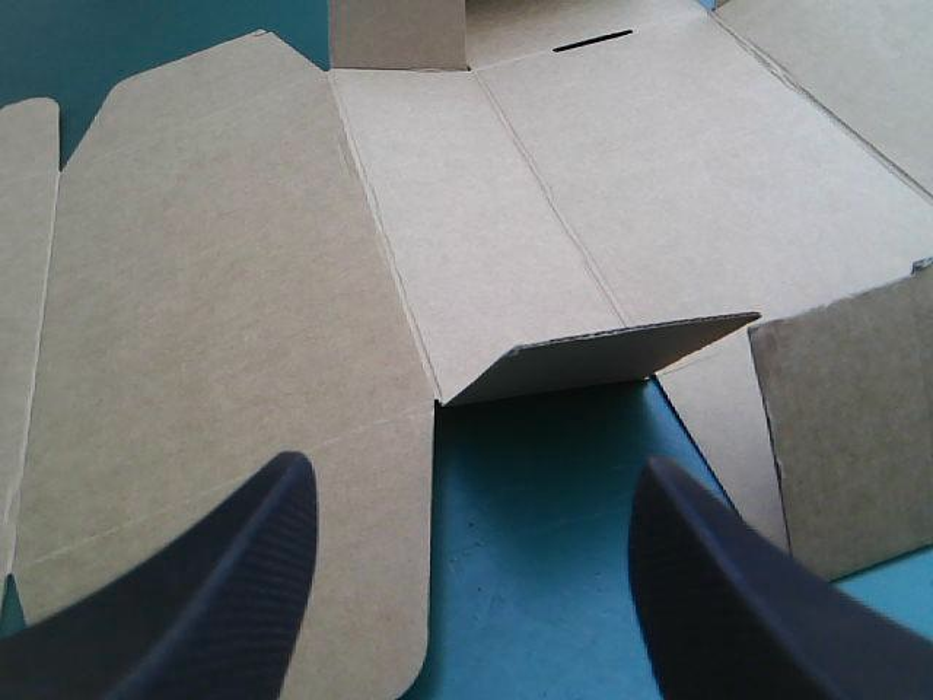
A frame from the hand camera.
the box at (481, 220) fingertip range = 28.9 cm
